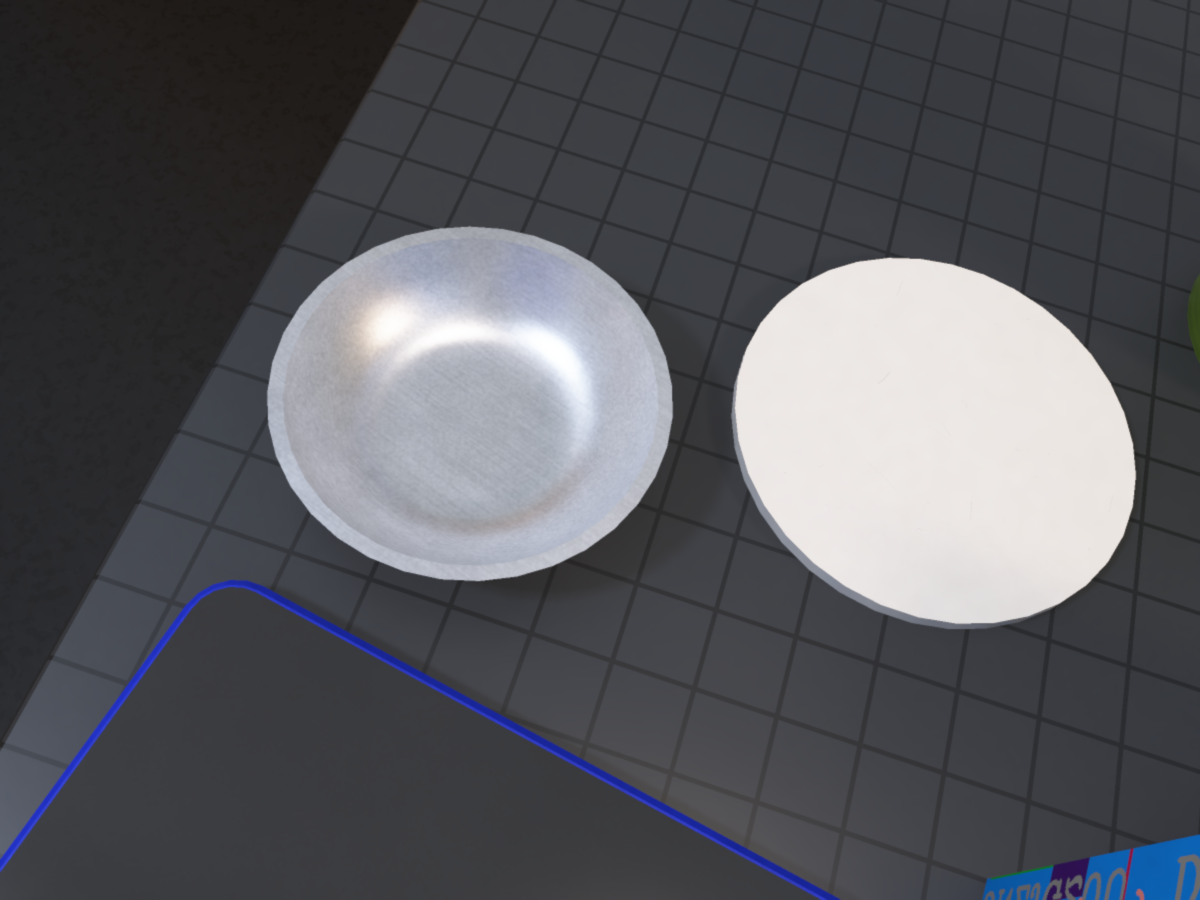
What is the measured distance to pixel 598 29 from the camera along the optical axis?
0.972ft

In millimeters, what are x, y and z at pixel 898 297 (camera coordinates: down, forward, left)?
(-36, 262, -71)

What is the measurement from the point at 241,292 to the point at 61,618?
307 mm

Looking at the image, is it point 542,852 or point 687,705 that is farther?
point 687,705

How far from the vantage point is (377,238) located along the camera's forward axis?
0.851 feet

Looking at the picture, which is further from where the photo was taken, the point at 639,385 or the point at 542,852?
the point at 639,385

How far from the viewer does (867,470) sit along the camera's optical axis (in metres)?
0.241

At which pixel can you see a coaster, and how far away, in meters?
(933, 443), 0.245 meters

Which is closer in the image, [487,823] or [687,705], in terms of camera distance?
[487,823]

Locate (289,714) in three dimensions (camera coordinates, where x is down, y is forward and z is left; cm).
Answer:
(4.9, 20.1, 5.7)

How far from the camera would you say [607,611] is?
22.5cm

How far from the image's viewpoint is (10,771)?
200 millimetres

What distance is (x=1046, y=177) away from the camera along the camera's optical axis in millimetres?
289

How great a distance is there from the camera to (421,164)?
0.270 meters

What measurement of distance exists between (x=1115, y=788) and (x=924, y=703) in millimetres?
41

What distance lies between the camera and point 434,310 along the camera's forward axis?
24.2cm

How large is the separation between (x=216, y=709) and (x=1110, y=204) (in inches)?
9.77

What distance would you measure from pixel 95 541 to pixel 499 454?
0.706 meters
